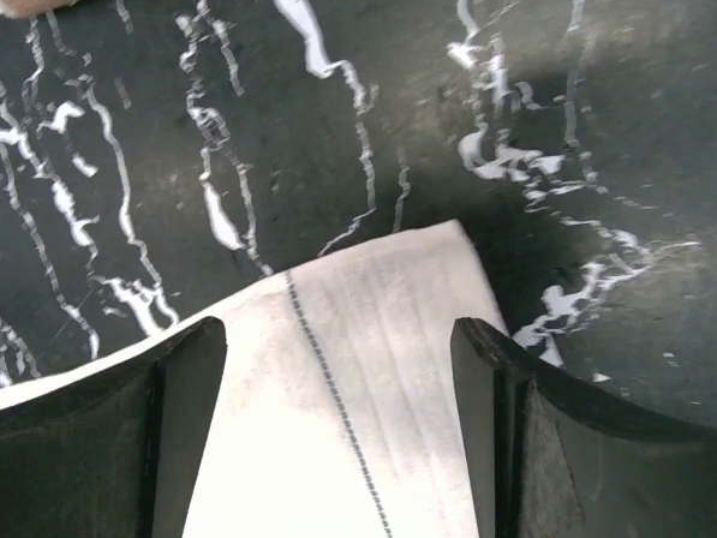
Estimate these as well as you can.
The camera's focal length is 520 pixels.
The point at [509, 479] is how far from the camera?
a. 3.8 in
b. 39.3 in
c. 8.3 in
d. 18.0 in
a
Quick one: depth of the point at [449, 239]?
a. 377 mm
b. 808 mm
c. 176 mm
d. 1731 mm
c
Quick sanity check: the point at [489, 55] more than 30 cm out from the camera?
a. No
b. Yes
a
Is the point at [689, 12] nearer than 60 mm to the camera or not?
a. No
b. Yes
a
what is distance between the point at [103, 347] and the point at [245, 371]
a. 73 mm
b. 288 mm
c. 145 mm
a
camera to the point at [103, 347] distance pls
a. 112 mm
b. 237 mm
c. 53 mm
b
